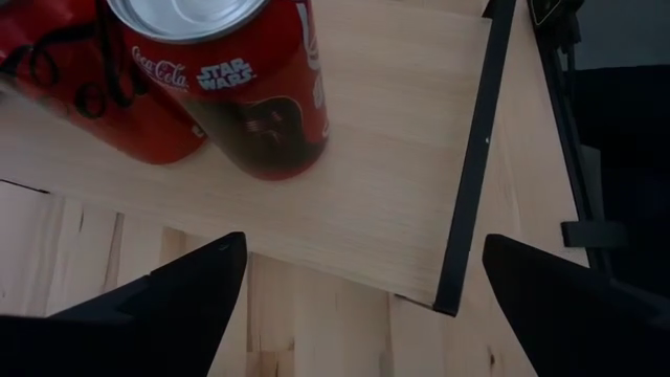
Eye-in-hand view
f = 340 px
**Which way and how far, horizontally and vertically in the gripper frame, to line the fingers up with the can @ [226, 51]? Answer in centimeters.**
Shift 4.2 cm to the left and 6.0 cm up.

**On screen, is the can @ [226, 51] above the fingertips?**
Yes.

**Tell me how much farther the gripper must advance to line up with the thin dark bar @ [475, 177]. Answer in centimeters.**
About 6.9 cm along the axis.

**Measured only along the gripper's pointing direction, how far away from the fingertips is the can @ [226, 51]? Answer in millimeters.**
Roughly 9 mm.

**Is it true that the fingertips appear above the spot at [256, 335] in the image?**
Yes.

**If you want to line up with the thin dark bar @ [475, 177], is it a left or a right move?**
The thin dark bar @ [475, 177]? right.

